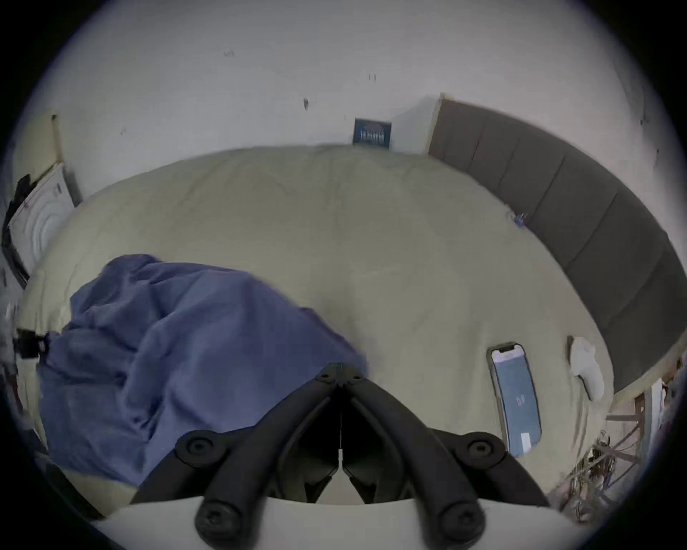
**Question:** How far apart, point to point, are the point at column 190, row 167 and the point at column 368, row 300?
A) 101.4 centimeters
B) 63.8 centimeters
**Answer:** B)

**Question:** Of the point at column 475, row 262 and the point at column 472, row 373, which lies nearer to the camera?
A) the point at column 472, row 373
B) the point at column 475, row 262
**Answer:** A)

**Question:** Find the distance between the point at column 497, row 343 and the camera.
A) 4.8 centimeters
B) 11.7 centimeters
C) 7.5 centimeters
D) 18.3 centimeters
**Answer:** D)

